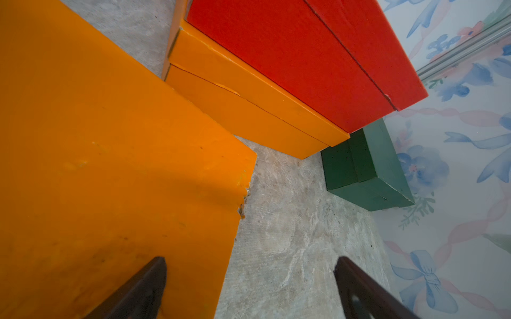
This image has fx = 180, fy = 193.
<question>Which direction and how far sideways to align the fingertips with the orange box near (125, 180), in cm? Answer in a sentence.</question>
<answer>The TCP must translate sideways to align with the orange box near (125, 180), by 7.2 cm to the left.</answer>
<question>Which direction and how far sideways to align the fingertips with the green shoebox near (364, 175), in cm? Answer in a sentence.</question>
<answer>The TCP must translate sideways to align with the green shoebox near (364, 175), by 25.1 cm to the right.</answer>
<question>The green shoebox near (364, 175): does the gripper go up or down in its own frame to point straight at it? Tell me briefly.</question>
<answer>Shift down.</answer>
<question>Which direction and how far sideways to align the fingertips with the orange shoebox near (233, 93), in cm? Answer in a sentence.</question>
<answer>The TCP must translate sideways to align with the orange shoebox near (233, 93), by 2.5 cm to the left.</answer>
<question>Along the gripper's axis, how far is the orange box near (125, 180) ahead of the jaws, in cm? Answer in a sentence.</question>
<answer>The approach depth from the fingertips to the orange box near (125, 180) is about 2.4 cm.</answer>
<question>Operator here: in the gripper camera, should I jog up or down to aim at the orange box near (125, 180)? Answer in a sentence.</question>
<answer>In the camera picture, the jaws need to travel toward the orange box near (125, 180) by going up.</answer>
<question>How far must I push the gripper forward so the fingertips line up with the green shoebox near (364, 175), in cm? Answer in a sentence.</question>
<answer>The approach depth from the fingertips to the green shoebox near (364, 175) is about 28.0 cm.</answer>
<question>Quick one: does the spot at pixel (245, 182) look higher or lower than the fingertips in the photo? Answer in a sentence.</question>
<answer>The spot at pixel (245, 182) is higher in the photo.</answer>
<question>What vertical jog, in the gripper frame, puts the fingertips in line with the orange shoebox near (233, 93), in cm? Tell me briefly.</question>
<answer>Move 5.7 cm up.</answer>
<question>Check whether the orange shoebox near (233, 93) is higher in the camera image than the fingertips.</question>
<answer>Yes.</answer>
